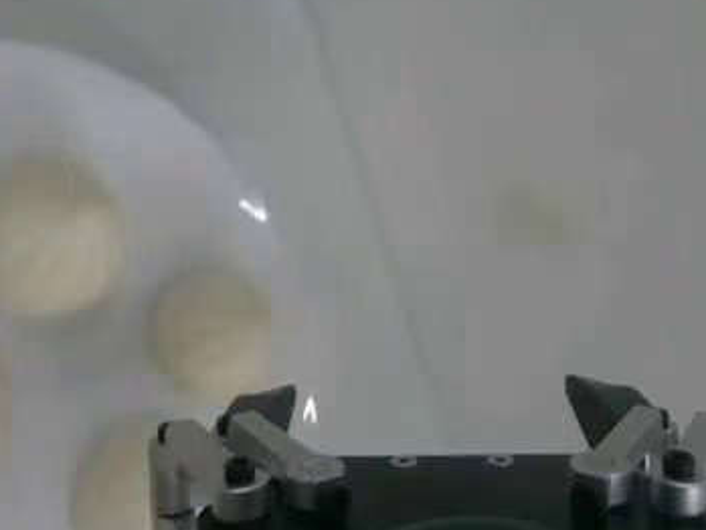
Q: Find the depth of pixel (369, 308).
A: 57.8 centimetres
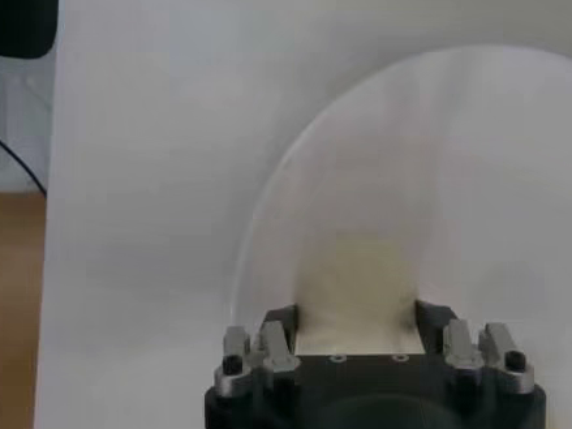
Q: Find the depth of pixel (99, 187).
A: 25.6 centimetres
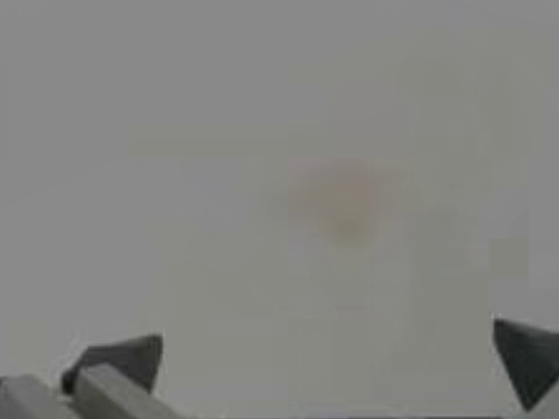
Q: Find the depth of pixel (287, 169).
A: 69.7 centimetres
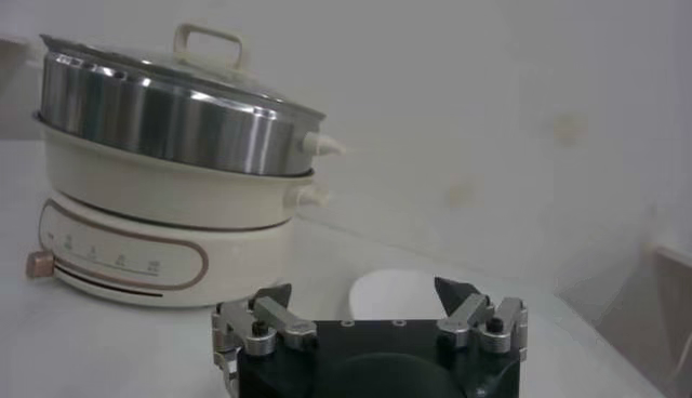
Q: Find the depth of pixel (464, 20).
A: 65.8 centimetres
